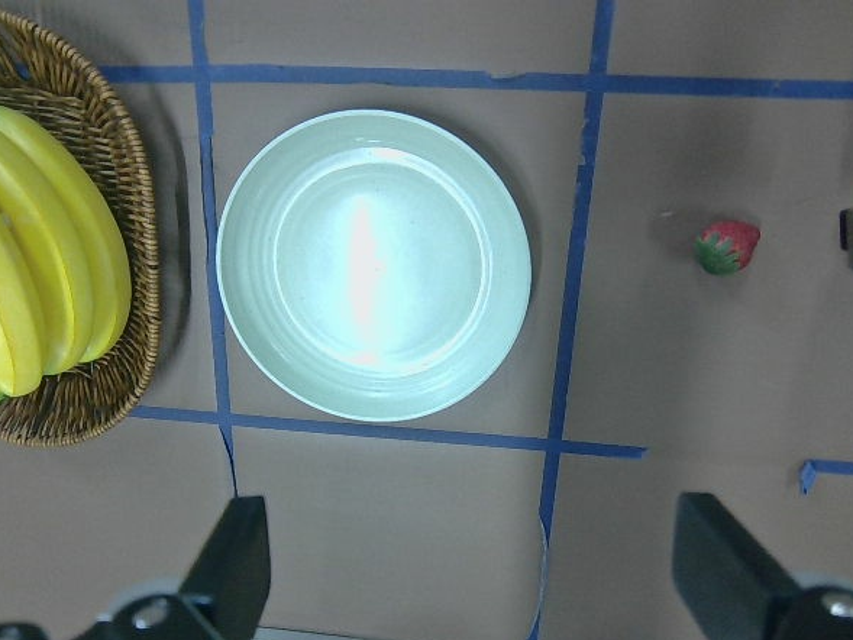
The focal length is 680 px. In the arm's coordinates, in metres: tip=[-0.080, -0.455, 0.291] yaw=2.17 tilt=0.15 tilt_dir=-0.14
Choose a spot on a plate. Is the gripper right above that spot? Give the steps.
Plate: at (375, 271)
Going straight down, the gripper lands at: (492, 269)
Gap right in the image ≈ -0.076 m
Gap up in the image ≈ -0.003 m
Image right, in the arm's axes = (cos(yaw), sin(yaw)) = (cos(2.17), sin(2.17)) = (-0.564, 0.826)
Image up, in the arm's axes = (-sin(yaw), cos(yaw)) = (-0.826, -0.564)
Move = gap right × image right + gap up × image up = -0.076 × (-0.564, 0.826) + (-0.003) × (-0.826, -0.564) = (0.045, -0.061) m
New position = tip + move = (-0.080, -0.455) + (0.045, -0.061) = (-0.035, -0.516) m
Length of the move = √(0.045² + (-0.061)²) = 0.076 m
Lined up (within 0.02 m)? 0.076 ≥ 0.02, so no
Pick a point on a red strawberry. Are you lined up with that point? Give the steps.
Red strawberry: at (726, 245)
Going straight down, the gripper lands at: (492, 269)
Gap right in the image ≈ 0.133 m
Gap up in the image ≈ 0.017 m
Image right, in the arm's axes = (cos(yaw), sin(yaw)) = (cos(2.17), sin(2.17)) = (-0.564, 0.826)
Image up, in the arm's axes = (-sin(yaw), cos(yaw)) = (-0.826, -0.564)
Move = gap right × image right + gap up × image up = 0.133 × (-0.564, 0.826) + 0.017 × (-0.826, -0.564) = (-0.089, 0.100) m
New position = tip + move = (-0.080, -0.455) + (-0.089, 0.100) = (-0.169, -0.355) m
Length of the move = √((-0.089)² + 0.100²) = 0.134 m
Lined up (within 0.02 m)? 0.134 ≥ 0.02, so no
